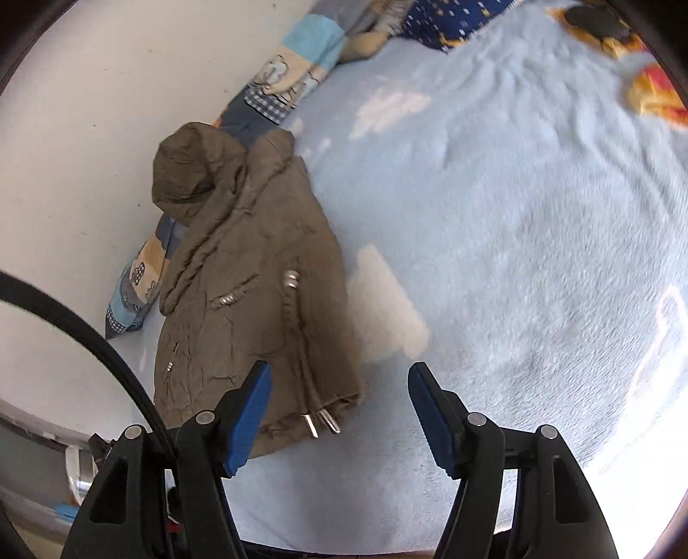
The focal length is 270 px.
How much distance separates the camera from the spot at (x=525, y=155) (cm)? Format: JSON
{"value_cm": 15.1}

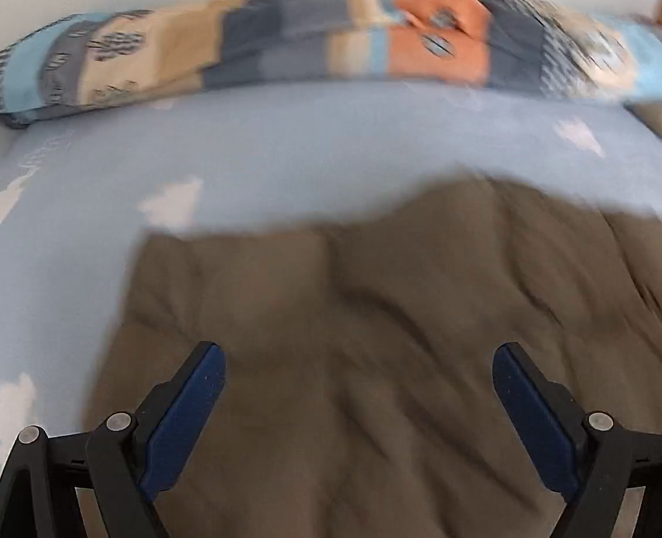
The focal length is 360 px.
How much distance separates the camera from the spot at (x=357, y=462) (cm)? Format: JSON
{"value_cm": 13.4}

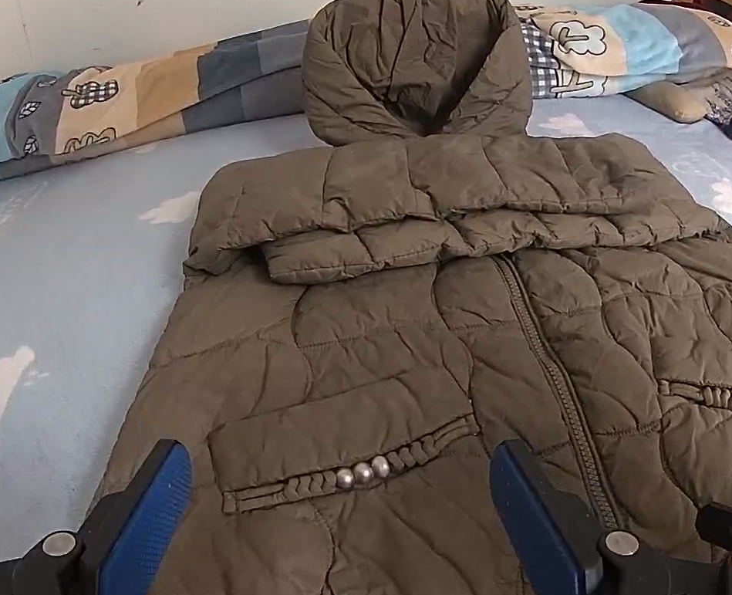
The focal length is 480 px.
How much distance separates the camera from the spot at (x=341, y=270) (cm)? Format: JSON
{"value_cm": 32.9}

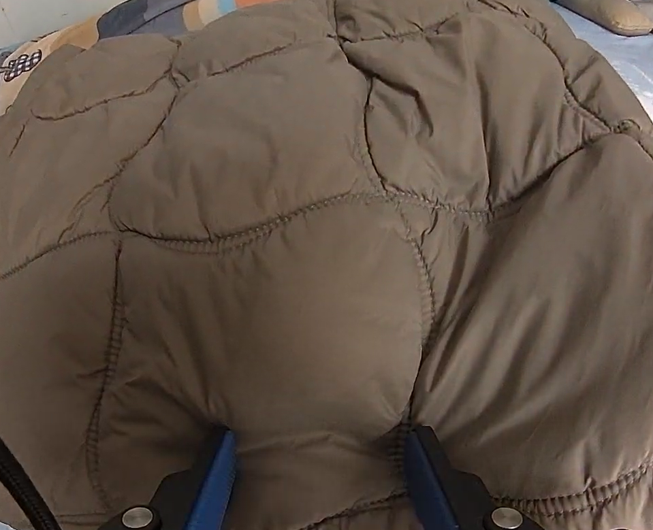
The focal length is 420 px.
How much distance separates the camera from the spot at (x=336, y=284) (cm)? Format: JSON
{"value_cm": 10.4}

